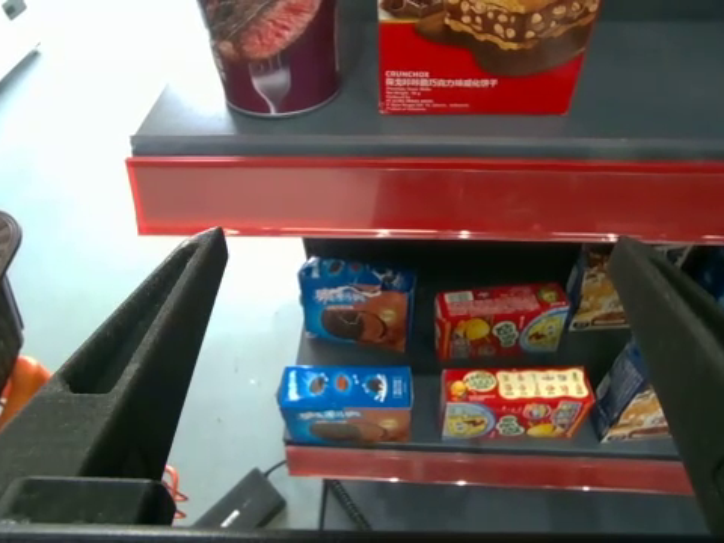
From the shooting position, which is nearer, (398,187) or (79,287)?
(398,187)

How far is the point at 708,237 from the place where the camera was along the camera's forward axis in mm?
241

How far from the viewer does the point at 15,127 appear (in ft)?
7.272

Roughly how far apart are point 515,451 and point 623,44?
0.407 m

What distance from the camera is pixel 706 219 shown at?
235mm

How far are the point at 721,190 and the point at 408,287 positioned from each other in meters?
0.381

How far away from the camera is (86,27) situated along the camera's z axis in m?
2.757

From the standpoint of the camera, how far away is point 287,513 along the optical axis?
1033 mm

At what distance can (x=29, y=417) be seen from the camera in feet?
0.246

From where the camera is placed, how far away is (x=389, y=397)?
0.498 metres

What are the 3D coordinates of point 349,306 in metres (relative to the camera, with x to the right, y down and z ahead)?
(-0.015, 0.044, 0.610)

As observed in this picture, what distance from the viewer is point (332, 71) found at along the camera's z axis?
0.847 ft

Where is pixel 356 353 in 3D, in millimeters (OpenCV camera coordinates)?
(-6, 106, 635)

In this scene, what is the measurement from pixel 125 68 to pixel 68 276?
1.345m

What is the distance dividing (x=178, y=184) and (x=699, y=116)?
0.863ft

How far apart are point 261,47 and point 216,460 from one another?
1.122 metres

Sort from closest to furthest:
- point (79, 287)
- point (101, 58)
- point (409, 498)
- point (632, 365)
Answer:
point (632, 365) < point (409, 498) < point (79, 287) < point (101, 58)

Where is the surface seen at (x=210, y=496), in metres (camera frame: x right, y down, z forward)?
(-0.342, 0.509, 1.111)

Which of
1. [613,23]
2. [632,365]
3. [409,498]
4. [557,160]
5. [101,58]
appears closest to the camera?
[557,160]

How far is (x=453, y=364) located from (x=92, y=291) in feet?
4.620

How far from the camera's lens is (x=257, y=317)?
142.0 cm

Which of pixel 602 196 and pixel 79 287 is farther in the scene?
pixel 79 287

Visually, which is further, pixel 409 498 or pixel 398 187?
pixel 409 498
